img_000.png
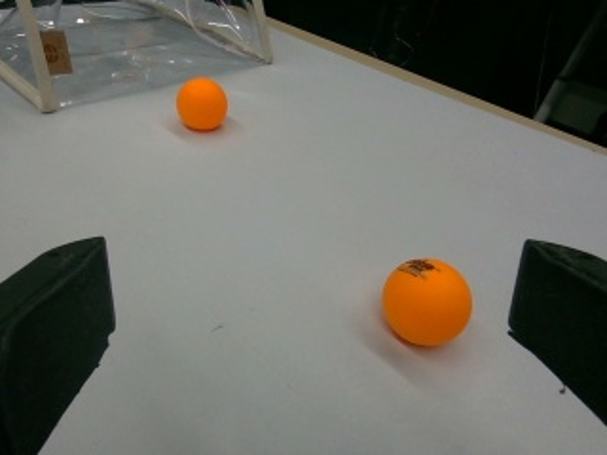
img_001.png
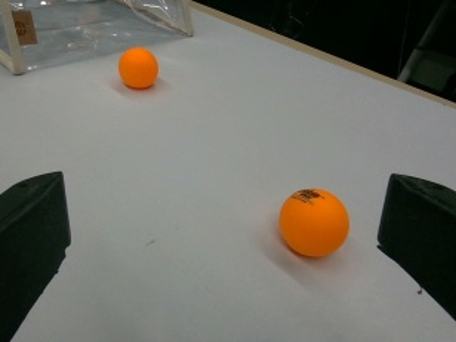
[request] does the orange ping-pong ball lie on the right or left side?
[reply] Right
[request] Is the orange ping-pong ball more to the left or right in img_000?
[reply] Right
